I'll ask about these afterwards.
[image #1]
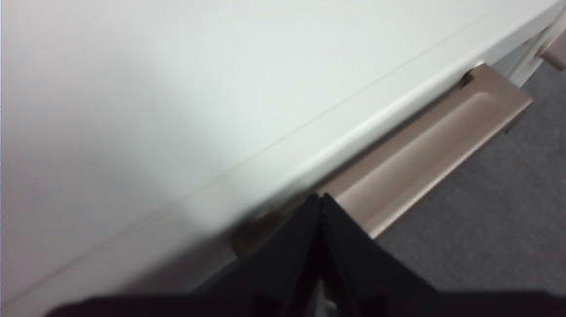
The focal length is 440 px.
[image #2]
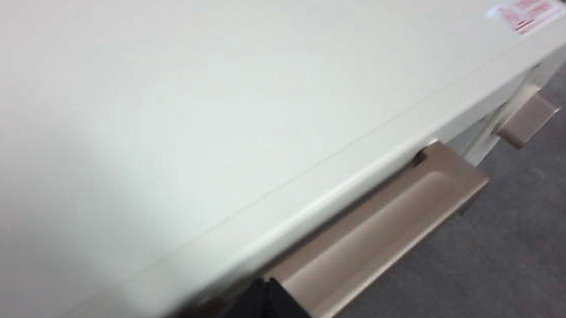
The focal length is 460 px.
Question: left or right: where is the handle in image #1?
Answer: right

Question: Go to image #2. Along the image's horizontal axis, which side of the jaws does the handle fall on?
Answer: right

